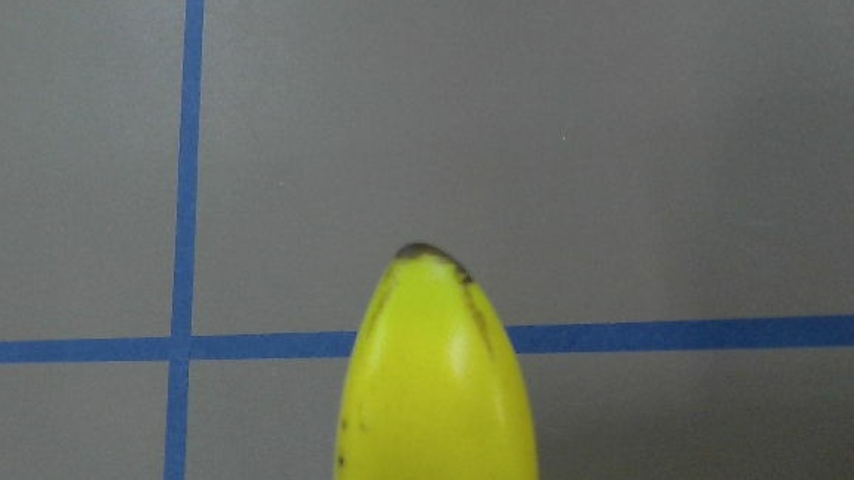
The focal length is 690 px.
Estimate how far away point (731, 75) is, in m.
0.26
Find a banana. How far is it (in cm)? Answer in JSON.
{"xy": [435, 445], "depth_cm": 12.5}
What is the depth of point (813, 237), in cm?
23.5
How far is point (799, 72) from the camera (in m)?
0.25
